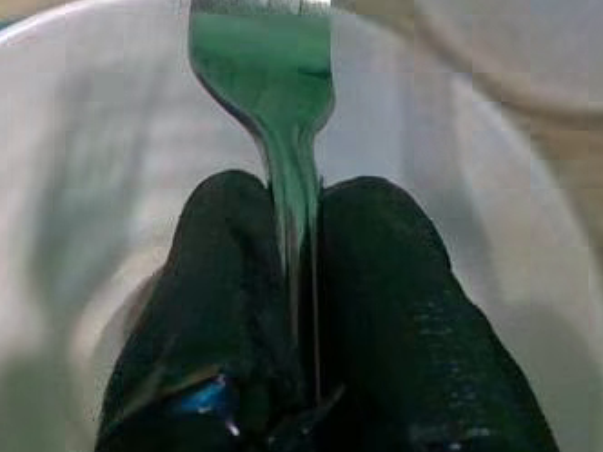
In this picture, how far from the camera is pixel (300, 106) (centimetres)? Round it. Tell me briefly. The depth of pixel (300, 106) is 11 centimetres.
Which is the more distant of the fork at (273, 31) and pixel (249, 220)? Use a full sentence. Measured from the camera, the farther of the fork at (273, 31) and pixel (249, 220) is the fork at (273, 31).
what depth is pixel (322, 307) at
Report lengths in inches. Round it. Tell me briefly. The z-distance from the camera to pixel (322, 307) is 3 inches.
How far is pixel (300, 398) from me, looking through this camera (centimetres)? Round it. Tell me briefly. Pixel (300, 398) has a depth from the camera of 6 centimetres.
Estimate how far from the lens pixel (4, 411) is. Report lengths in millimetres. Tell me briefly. Pixel (4, 411) sits 165 millimetres from the camera.
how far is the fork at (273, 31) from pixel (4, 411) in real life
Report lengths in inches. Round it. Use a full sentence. The real-world distance between pixel (4, 411) and the fork at (273, 31) is approximately 4 inches.
